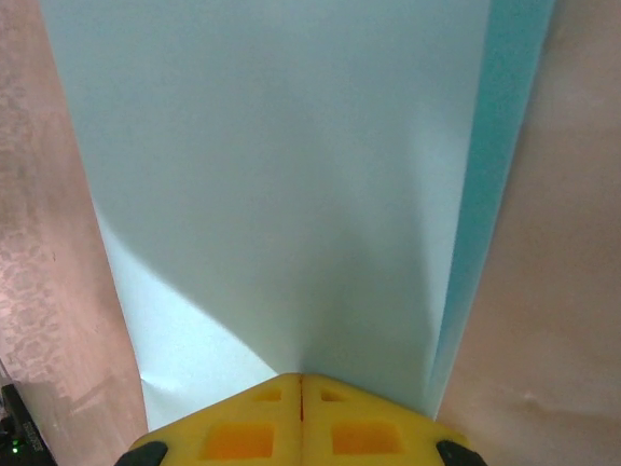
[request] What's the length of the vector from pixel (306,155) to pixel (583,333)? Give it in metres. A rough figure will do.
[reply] Close to 0.05 metres.
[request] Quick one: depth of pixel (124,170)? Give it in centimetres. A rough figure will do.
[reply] 14 centimetres from the camera.
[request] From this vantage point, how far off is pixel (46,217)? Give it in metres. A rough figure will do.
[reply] That's 0.22 metres.
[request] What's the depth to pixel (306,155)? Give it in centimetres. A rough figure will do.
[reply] I'd say 8 centimetres.
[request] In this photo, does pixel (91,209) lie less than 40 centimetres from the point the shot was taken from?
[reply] yes
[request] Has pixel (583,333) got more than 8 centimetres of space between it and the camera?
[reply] no
